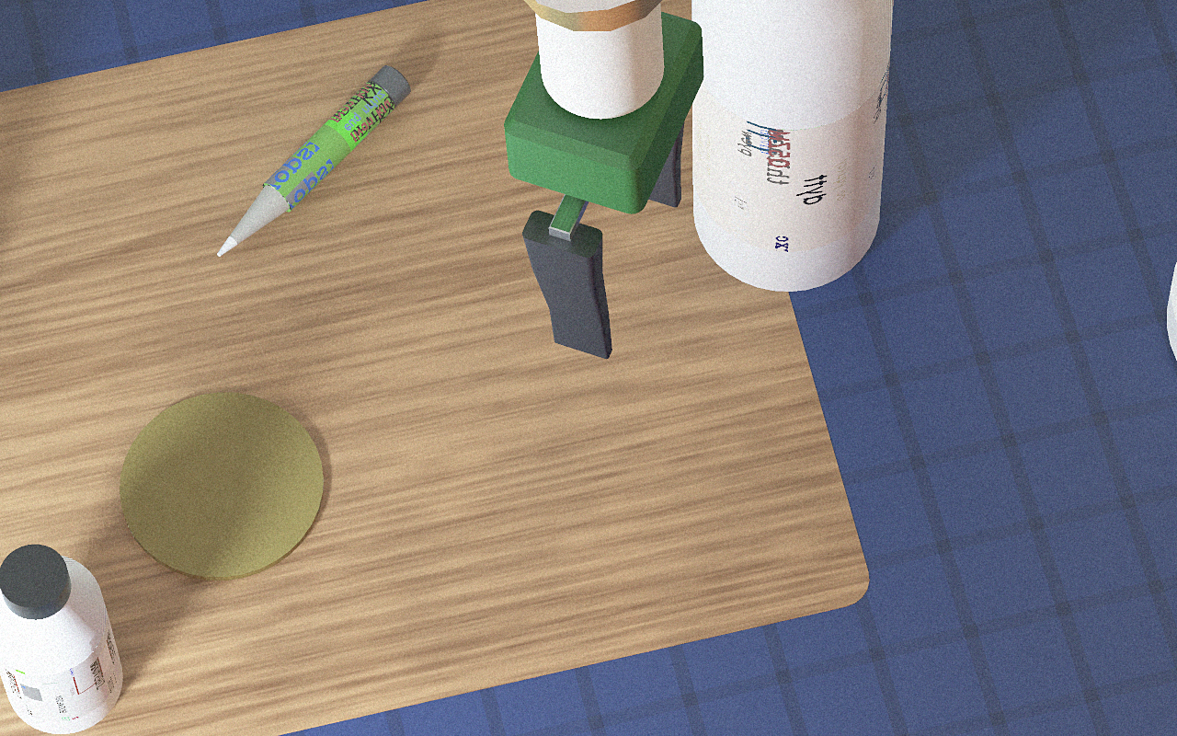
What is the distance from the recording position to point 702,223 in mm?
2301

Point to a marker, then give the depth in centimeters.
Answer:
[323,152], 232.5 centimeters

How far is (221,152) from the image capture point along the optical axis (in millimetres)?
2346

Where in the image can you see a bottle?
[55,642]

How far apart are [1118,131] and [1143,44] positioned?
1.94 inches

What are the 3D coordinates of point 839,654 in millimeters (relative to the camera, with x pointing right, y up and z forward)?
(113, -129, 2225)

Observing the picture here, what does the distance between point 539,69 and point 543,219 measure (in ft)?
0.193

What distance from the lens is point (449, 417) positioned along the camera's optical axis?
7.485ft

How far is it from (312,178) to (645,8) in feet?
1.855

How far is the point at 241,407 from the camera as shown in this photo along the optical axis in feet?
7.486

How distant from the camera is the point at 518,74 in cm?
236.2

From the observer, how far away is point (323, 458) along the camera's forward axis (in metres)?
2.274

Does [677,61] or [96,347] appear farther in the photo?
[96,347]

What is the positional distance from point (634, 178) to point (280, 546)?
46.2 centimetres

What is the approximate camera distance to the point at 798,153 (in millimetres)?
2187

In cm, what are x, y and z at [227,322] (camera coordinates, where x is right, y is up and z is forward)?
(-16.9, 2.1, 230.6)

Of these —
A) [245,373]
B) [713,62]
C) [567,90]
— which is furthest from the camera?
[245,373]

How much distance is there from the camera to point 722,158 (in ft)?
7.275

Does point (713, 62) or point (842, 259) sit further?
point (842, 259)
